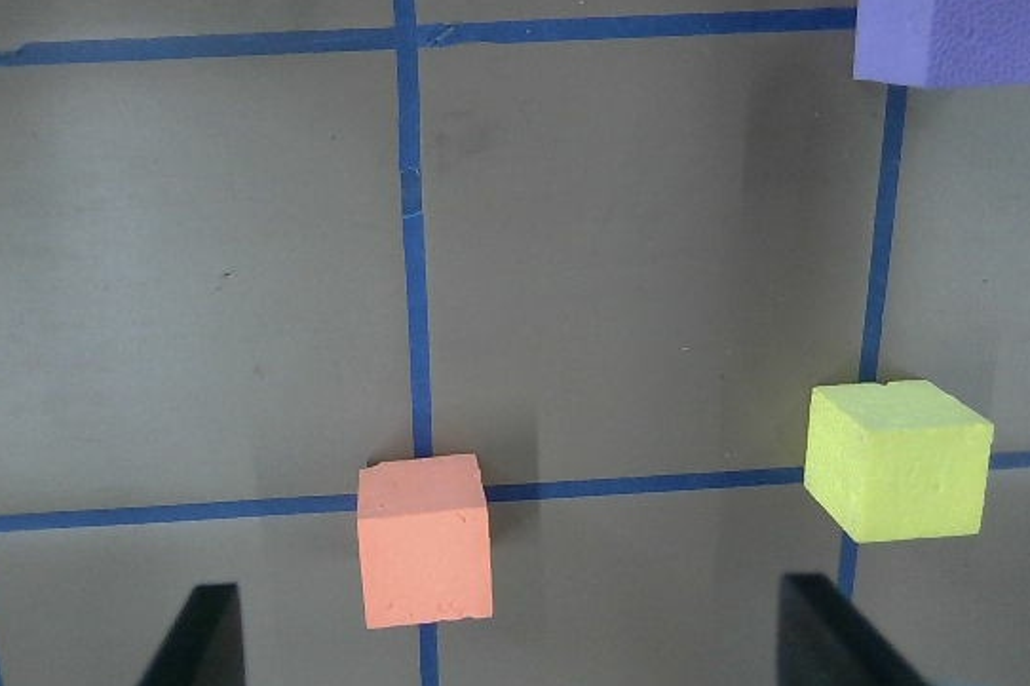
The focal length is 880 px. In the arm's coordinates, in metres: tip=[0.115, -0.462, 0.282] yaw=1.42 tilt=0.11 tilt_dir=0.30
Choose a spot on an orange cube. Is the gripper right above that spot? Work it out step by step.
Orange cube: at (424, 527)
Going straight down, the gripper lands at: (436, 278)
Offset right in the picture ≈ -0.010 m
Offset up in the picture ≈ -0.106 m
Picture right, in the arm's axes = (cos(yaw), sin(yaw)) = (cos(1.42), sin(1.42)) = (0.150, 0.989)
Picture up, in the arm's axes = (-sin(yaw), cos(yaw)) = (-0.989, 0.150)
Move = offset right × picture right + offset up × picture up = -0.010 × (0.150, 0.989) + (-0.106) × (-0.989, 0.150) = (0.103, -0.026) m
Target = tip + move = (0.115, -0.462) + (0.103, -0.026) = (0.218, -0.488) m
Distance to move = √(0.103² + (-0.026)²) = 0.106 m
Lined up (within 0.02 m)? 0.106 ≥ 0.02, so no
